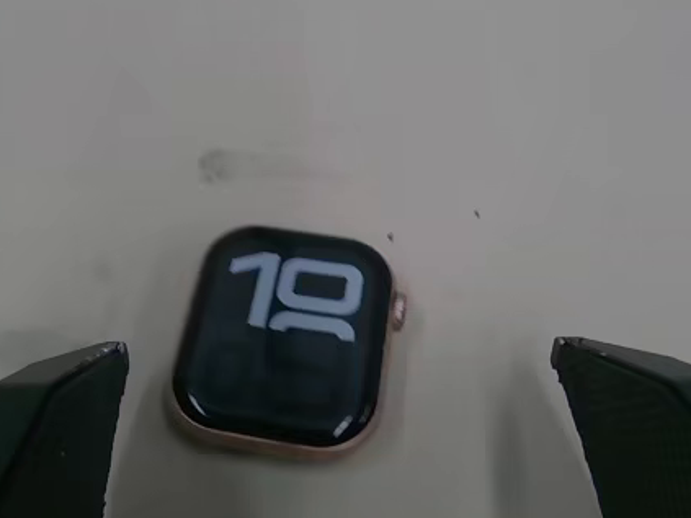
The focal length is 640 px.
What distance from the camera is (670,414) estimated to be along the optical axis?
0.250 feet

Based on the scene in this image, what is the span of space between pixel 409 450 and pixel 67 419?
0.063 meters

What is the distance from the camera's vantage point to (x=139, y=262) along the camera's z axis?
128mm

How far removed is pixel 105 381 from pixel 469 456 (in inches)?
2.57

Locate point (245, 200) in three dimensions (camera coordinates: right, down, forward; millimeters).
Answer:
(-22, -13, 140)

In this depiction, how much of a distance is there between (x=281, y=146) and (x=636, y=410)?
3.76 inches

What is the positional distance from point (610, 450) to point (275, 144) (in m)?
0.095

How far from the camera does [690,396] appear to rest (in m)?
0.075

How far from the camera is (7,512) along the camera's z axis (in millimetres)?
56

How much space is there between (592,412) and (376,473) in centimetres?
3.7

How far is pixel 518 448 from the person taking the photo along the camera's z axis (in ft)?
0.386

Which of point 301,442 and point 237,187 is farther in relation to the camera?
point 237,187

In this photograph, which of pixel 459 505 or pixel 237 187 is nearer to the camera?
pixel 459 505

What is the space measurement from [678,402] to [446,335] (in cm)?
5.4

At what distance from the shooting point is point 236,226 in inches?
5.31

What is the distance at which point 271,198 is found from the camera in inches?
5.53

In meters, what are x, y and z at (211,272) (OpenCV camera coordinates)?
(-0.025, 0.003, 0.118)

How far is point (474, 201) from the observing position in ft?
0.474

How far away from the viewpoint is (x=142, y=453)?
10.7cm

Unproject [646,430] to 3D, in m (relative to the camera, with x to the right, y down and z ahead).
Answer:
(0.037, 0.021, 0.081)
